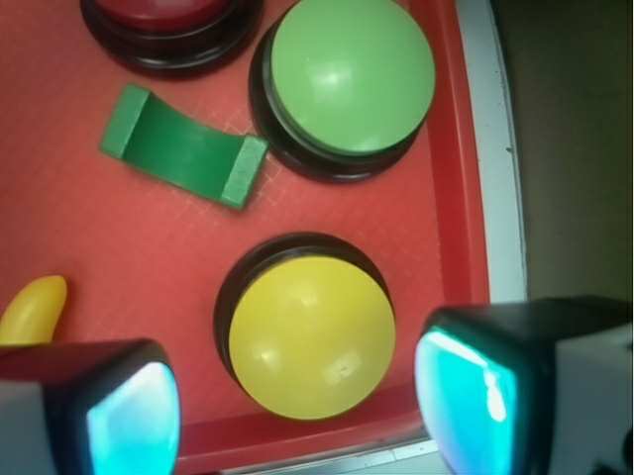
How far should the jaws open to grab the yellow button @ column 310, row 336? Reply in plain English. -> 70 millimeters wide.
How far into the scene is the green arch block @ column 182, row 147, counting from the camera? Reply in plain English. -> Looks like 143 millimeters.
Between the green arch block @ column 182, row 147 and the light green button @ column 352, row 76, how far is it? Reply in plain English. -> approx 78 millimeters
